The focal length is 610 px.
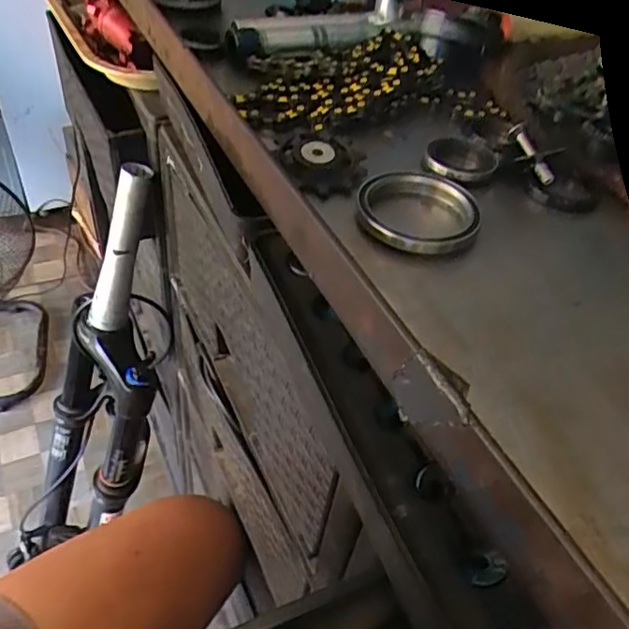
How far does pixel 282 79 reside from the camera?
0.318 meters

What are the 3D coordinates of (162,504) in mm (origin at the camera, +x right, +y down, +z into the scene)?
(-146, 183, 584)

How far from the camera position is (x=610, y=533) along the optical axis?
0.525 feet

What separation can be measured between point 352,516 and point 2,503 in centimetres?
95.2

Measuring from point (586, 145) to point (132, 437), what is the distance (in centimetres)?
54.0

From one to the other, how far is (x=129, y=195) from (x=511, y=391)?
426mm

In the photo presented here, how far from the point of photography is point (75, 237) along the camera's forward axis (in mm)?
1602

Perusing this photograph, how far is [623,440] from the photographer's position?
0.599 feet

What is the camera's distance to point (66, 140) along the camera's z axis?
139.5cm

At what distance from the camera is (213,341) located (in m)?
0.540

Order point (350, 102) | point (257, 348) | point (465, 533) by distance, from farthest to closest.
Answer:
point (257, 348) → point (350, 102) → point (465, 533)

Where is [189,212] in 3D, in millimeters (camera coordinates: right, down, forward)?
(-105, -85, 508)

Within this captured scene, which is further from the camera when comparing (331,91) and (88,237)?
(88,237)

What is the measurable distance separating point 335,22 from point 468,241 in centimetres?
19.3

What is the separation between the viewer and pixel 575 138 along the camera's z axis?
0.994 feet

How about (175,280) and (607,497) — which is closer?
(607,497)

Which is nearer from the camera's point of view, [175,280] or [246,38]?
[246,38]

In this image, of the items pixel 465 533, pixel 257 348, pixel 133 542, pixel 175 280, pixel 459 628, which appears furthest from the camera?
pixel 175 280

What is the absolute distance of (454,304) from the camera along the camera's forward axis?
220 mm

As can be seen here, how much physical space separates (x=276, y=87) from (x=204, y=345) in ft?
0.974

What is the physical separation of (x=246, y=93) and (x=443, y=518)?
22.0 cm

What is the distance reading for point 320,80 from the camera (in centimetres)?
31.9

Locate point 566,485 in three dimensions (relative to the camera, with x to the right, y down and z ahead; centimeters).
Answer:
(7.0, 4.7, 16.8)
